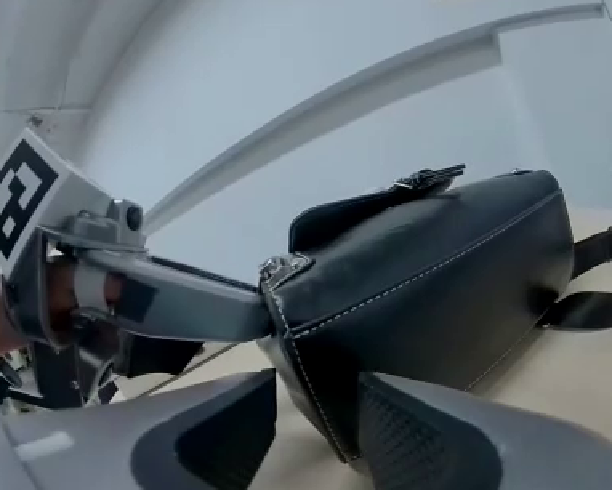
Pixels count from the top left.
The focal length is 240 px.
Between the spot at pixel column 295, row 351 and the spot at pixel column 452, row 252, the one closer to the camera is the spot at pixel column 295, row 351.
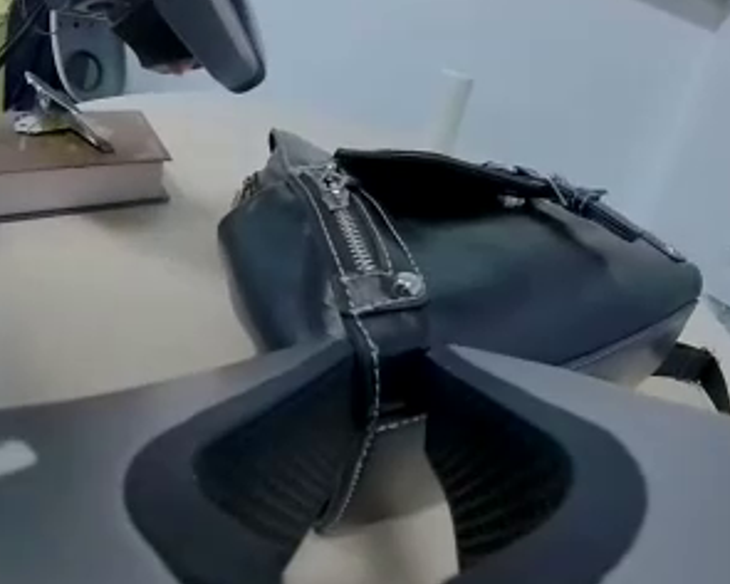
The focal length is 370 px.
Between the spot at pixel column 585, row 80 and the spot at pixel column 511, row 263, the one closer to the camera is the spot at pixel column 511, row 263.
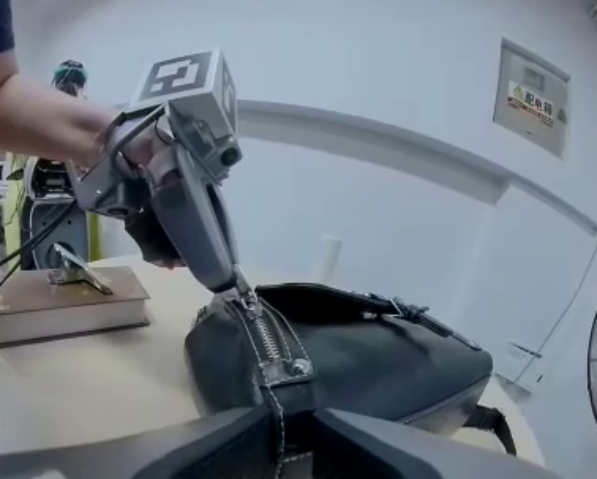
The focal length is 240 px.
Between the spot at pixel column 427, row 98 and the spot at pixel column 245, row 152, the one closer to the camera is the spot at pixel column 427, row 98.
